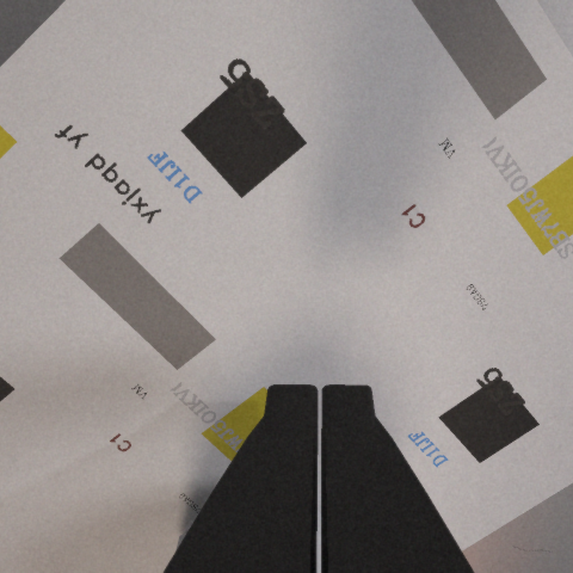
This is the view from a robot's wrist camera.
My fingers vs the book at pixel (240, 260): how far apart, left to right in inches?

left 0.7

Before grasping the surface at (235, 146), does the gripper need to go left? Yes or no?

yes

Project the fingertip-to-book at pixel (240, 260) vector onto the approach axis: how long is it in inches?

1.0

how far forward must the claw go to be level with the surface at (235, 146)
Answer in inches.

1.0

